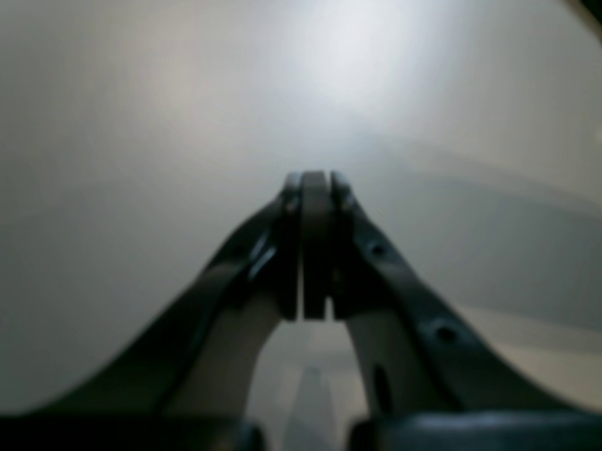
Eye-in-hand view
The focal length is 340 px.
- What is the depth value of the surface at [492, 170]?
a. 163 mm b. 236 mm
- b
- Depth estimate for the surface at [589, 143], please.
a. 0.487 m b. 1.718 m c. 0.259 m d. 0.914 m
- c
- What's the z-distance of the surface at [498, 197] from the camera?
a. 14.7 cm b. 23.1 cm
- b
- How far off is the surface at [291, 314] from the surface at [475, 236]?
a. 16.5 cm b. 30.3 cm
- a
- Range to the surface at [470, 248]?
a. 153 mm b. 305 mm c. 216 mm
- c
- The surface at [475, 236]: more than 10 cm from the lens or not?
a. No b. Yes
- b
